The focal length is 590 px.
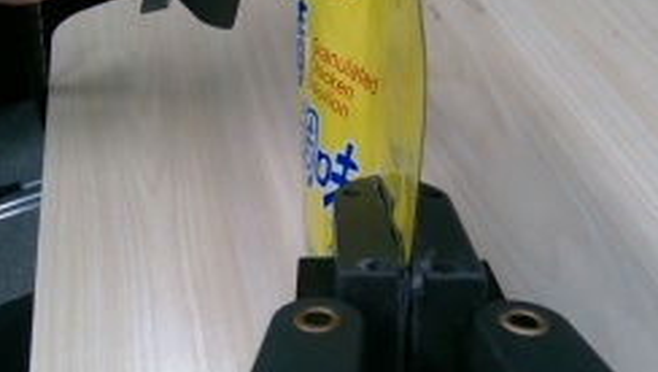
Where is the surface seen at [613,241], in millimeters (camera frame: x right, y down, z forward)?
(123, 24, 253)

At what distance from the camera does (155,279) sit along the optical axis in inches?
11.41

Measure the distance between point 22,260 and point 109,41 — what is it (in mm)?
911

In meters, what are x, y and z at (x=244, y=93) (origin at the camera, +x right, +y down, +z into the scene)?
(-0.053, -0.058, 0.364)

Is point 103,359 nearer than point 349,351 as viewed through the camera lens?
No

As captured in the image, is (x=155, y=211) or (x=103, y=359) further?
(x=155, y=211)

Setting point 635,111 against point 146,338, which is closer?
point 146,338

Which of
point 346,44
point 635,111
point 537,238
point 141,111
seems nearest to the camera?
point 346,44

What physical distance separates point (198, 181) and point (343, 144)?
0.696 ft

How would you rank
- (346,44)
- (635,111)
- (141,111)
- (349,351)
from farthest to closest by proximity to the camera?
(141,111), (635,111), (346,44), (349,351)

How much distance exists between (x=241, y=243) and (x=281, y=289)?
3.6cm

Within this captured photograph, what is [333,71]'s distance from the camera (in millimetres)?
126

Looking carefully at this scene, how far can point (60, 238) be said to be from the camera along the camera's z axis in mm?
319

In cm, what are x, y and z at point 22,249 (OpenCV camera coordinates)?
(-62.6, 13.0, 119.5)

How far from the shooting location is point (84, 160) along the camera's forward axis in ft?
1.161

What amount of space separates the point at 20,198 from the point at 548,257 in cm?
127.3

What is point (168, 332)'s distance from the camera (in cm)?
27.0

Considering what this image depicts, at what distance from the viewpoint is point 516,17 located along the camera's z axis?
0.356 meters

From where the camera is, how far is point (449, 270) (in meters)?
0.079

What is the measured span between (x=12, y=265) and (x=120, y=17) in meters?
0.917

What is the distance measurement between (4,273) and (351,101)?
1.249 m

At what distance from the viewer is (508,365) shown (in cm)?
6.4

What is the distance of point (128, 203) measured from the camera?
32.5 centimetres
